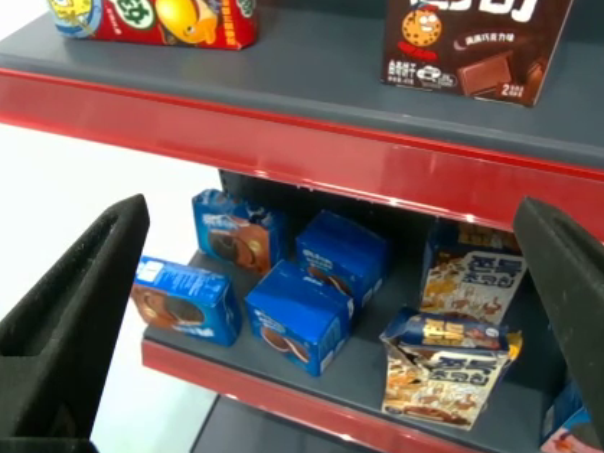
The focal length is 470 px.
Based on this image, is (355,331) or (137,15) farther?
(355,331)

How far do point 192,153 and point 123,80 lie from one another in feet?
0.217

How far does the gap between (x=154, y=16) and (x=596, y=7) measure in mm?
307

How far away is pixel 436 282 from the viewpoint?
1.809 ft

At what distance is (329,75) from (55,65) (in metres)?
0.186

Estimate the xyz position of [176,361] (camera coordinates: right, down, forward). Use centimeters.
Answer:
(-16.1, 17.4, 60.5)

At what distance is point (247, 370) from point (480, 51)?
0.449 metres

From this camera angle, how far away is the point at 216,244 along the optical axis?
2.248 feet

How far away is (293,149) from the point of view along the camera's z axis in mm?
276

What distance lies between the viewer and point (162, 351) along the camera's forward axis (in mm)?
604

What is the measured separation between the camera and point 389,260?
0.639m

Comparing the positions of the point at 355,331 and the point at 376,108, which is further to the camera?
the point at 355,331

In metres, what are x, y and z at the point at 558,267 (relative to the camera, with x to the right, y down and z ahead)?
(0.058, 0.009, 0.106)

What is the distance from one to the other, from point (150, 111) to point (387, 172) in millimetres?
153

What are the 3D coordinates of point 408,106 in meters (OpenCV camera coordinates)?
(0.060, -0.067, 0.266)

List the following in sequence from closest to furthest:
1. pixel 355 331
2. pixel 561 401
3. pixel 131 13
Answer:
pixel 131 13 < pixel 561 401 < pixel 355 331

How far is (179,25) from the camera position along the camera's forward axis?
315 mm

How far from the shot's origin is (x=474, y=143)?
0.248m

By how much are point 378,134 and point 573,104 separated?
0.109 metres

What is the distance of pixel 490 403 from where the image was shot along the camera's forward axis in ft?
1.765

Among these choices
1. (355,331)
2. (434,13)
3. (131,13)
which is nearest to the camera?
(434,13)

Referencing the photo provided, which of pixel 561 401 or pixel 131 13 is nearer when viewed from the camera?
pixel 131 13

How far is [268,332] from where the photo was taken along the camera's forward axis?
1.849 ft
